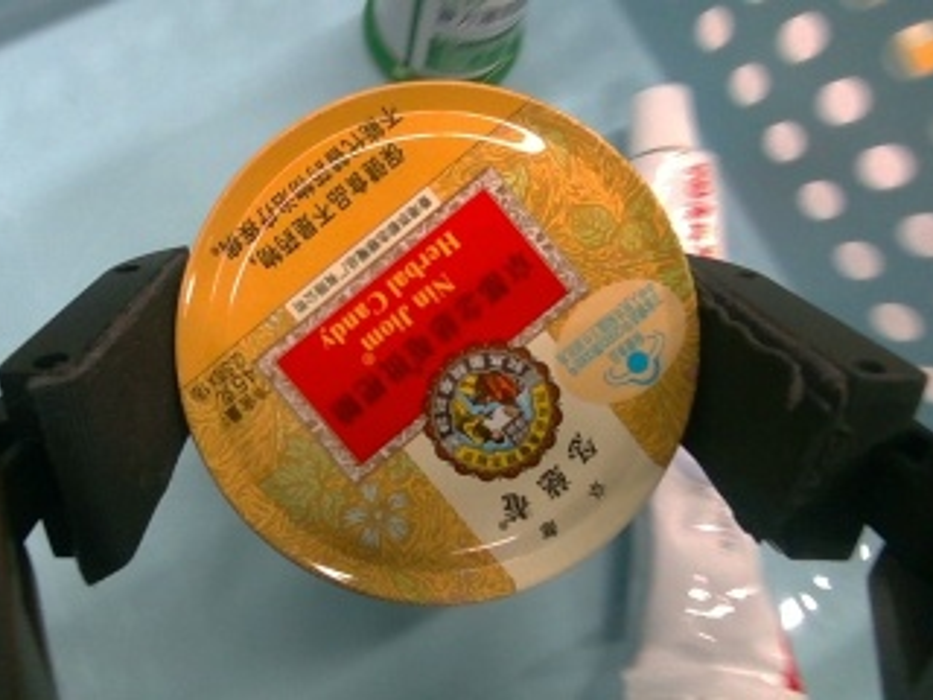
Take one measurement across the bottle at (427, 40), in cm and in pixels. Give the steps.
Physical size ≈ 3.5 cm
Opposite edges: (368, 40), (520, 40)
Size in the image = 520 - 368 = 152 px
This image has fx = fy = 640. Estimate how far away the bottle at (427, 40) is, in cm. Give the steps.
Depth = focal length * physical size / size in the image = 640 * 3.5 / 152 = 14.7 cm
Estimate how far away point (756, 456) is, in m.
0.08
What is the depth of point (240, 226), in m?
0.08
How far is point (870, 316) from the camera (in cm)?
13.6
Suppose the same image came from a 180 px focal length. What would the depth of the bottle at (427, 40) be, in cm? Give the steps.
Depth = focal length * physical size / size in the image = 180 * 3.5 / 152 = 4.1 cm
